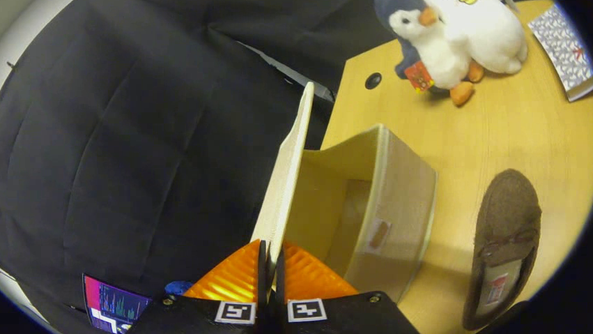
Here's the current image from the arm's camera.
Which is nearer to the camera, would you say: the storage box at (389, 210) or point (251, 95)?
Answer:
The storage box at (389, 210)
Which is nearer to the camera, would you say: point (151, 228) or point (427, 224)?
Answer:
Point (427, 224)
Which is nearer to the camera, would you say: point (346, 244) or point (160, 276)?
Answer:
Point (346, 244)
How far is point (142, 56) from where the picture was taken in cm?
Answer:
Approximately 64.5 centimetres
Give me the range from the camera to point (267, 129). I need it in cm.
Answer:
Approximately 91.7 centimetres
how far away is the storage box at (389, 210) from point (427, 224)
I need it in cm.
Answer:
Approximately 12.4 centimetres
